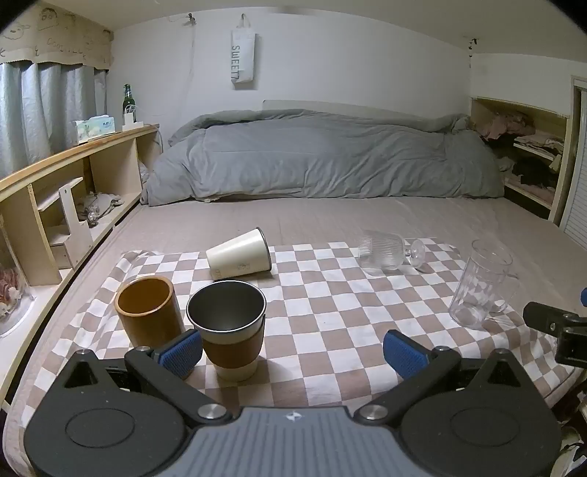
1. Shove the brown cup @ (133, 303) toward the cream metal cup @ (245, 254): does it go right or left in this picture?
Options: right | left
right
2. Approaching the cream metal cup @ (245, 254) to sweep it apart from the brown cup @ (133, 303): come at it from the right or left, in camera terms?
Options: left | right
left
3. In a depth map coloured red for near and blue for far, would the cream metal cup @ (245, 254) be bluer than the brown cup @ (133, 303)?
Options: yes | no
yes
